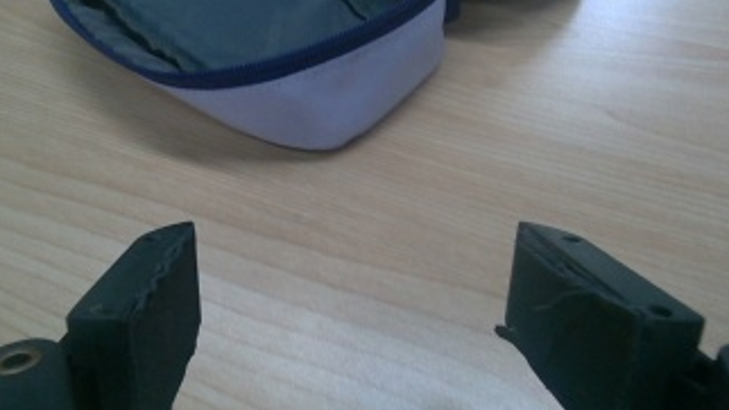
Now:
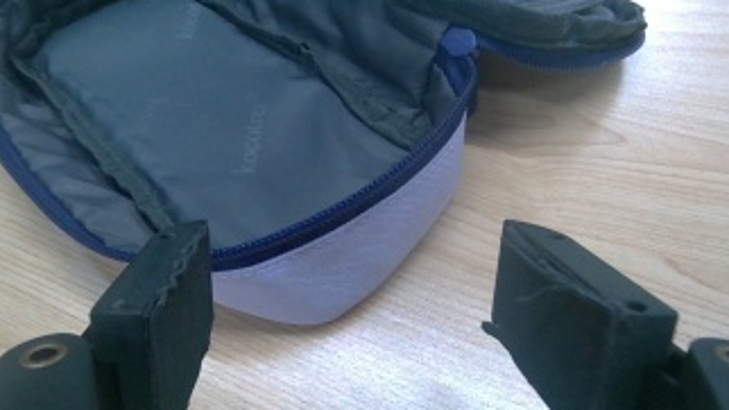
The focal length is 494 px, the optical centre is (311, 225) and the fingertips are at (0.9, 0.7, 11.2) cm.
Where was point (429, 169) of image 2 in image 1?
[416, 23]
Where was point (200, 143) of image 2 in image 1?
[230, 35]
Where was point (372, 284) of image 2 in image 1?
[371, 119]
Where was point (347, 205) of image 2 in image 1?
[347, 35]
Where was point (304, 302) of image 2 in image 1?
[316, 122]
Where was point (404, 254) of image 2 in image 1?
[395, 102]
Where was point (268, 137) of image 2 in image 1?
[287, 29]
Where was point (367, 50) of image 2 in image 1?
out of view
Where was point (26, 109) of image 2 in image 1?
[85, 9]
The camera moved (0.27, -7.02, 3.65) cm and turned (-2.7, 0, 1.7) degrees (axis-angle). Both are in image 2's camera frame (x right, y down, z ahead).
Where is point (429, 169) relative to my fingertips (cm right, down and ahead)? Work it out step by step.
Match in image 1: (416, 23)
Lens distortion: small
Without the rotation = (416, 23) rotated by (2.7, 0, -1.7) degrees = (412, -8)
Parallax in y = -8 - 169 = -177 px
Pixels from centre = -8 - 225 = -233 px
Depth = (focal length · move down - pixels from centre · move ahead) / parallax = (494 · (-7.02) - (-233) · 3.65) / (-177) = (-3467.88 - (-850.45)) / (-177) = -2617.43 / (-177) = 14.8 cm
Right of the camera = (x - centre x) · depth / focal length = (429 - 311) · 14.8 / 494 = 3.5 cm
Down from the camera = (y - centre y) · depth / focal length = (169 - 225) · 14.8 / 494 = -1.7 cm
From the fingertips = (right, down, depth) - fingertips = (3.5, -1.7, 14.8) - (0.9, 0.7, 11.2) = (2.6, -2.4, 3.6) cm
Would closing now pinch that exact spot? no
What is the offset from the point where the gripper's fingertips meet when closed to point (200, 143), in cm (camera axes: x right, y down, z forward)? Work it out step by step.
Match in image 1: (230, 35)
Lens distortion: small
Without the rotation = (230, 35) rotated by (2.7, 0, -1.7) degrees = (222, 10)
Parallax in y = 10 - 143 = -133 px
Pixels from centre = 10 - 225 = -215 px
Depth = (focal length · move down - pixels from centre · move ahead) / parallax = (494 · (-7.02) - (-215) · 3.65) / (-133) = (-3467.88 - (-784.75)) / (-133) = -2683.13 / (-133) = 20.2 cm
Right of the camera = (x - centre x) · depth / focal length = (200 - 311) · 20.2 / 494 = -4.5 cm
Down from the camera = (y - centre y) · depth / focal length = (143 - 225) · 20.2 / 494 = -3.4 cm
From the fingertips = (right, down, depth) - fingertips = (-4.5, -3.4, 20.2) - (0.9, 0.7, 11.2) = (-5.4, -4.1, 9.0) cm
Would closing now pinch that exact spot? no
